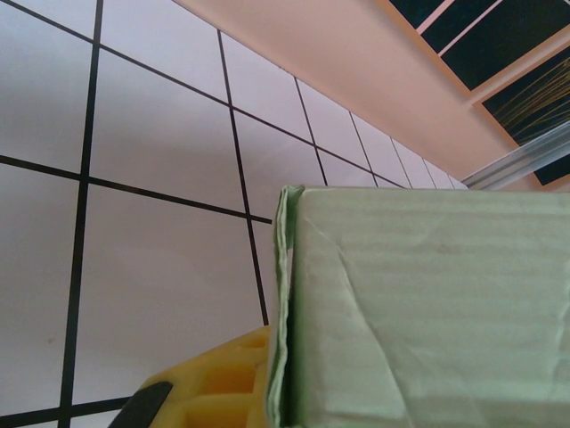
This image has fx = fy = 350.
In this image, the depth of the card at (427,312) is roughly 5.7 centimeters.
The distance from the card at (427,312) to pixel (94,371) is 13.2 centimeters.
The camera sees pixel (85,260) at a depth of 15.2 centimeters.
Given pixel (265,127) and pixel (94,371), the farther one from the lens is pixel (265,127).
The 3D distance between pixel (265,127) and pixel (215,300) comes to 16.8 centimeters.
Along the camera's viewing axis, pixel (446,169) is 68.1 centimeters out.
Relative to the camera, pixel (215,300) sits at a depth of 18.7 centimeters.
